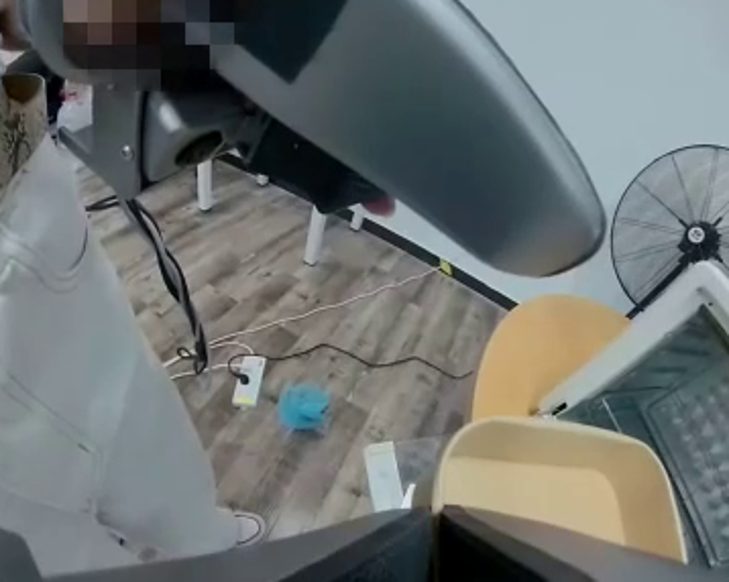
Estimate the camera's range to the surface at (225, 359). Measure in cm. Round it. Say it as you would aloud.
One hundred twelve centimetres
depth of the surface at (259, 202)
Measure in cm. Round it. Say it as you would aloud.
Two hundred two centimetres
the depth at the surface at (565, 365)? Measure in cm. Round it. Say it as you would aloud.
Forty-one centimetres
